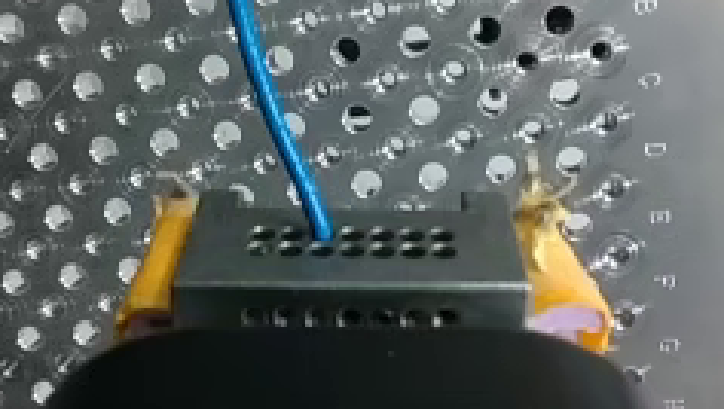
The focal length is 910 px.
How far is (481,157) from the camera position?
0.883 ft

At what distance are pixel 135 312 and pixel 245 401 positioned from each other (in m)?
0.040

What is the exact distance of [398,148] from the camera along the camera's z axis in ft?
0.896

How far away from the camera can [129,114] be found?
281mm

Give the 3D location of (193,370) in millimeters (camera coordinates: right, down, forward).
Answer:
(-16, 15, 85)

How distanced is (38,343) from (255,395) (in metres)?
0.247

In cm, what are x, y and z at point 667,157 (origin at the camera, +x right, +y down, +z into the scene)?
(8.7, -1.4, 26.2)

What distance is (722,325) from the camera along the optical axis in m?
0.275

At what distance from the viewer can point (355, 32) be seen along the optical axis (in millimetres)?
263

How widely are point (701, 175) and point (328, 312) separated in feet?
0.598

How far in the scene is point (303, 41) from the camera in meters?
0.266

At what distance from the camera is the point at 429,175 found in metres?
0.273

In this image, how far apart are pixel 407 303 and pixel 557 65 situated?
0.535 feet

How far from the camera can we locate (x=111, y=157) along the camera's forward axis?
11.21 inches

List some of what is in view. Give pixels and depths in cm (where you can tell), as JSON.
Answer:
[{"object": "blue cable", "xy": [248, 32]}, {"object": "black connector", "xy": [346, 288], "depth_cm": 11.1}]

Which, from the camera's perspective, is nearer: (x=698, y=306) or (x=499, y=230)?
(x=499, y=230)

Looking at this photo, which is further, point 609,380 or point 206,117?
point 206,117

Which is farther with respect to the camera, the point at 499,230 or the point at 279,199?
the point at 279,199
